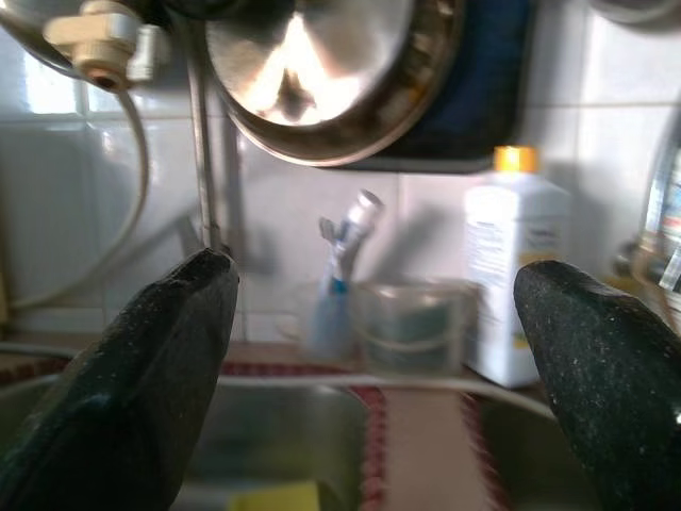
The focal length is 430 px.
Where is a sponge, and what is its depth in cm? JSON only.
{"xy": [299, 495], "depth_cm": 43.3}
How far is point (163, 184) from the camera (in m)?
0.51
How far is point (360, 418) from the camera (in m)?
0.39
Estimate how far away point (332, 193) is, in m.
0.49
